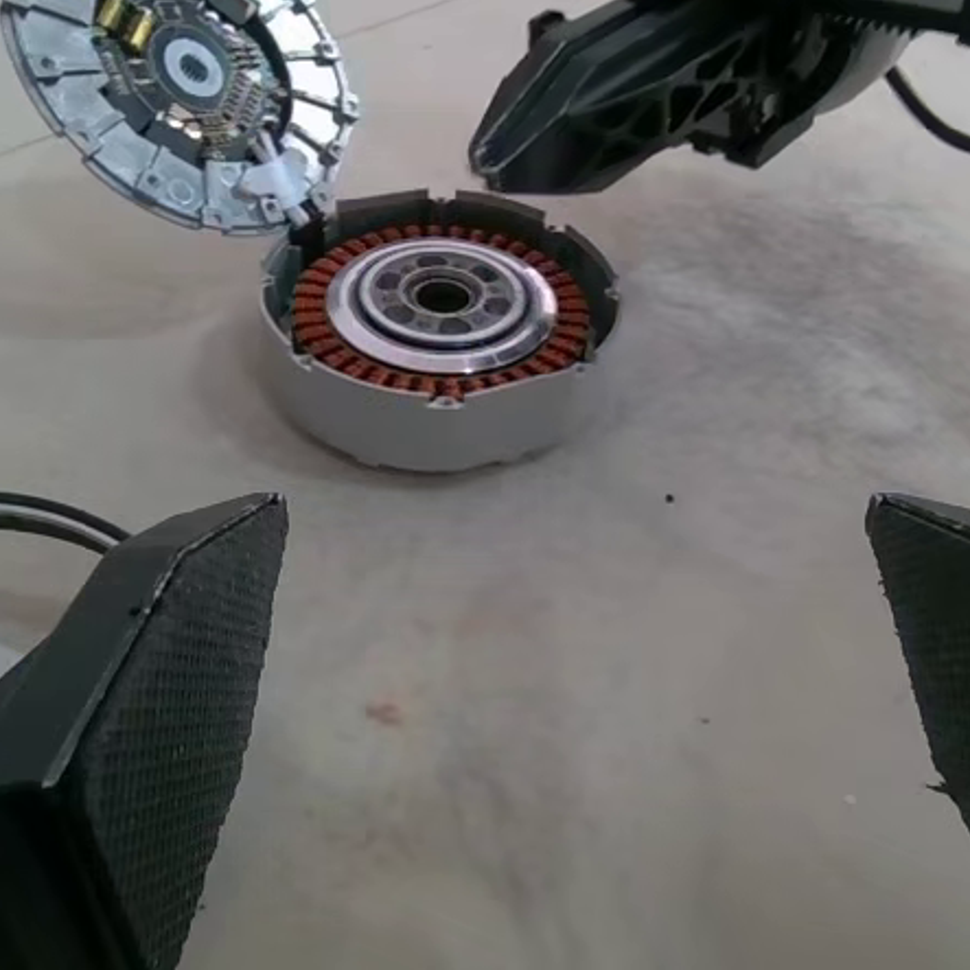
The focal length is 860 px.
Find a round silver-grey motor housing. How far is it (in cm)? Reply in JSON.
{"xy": [441, 325], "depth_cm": 21.6}
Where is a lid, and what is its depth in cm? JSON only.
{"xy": [167, 49], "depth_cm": 21.5}
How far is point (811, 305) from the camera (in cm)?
28.0
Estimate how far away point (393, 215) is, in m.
0.25
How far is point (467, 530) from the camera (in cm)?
19.9
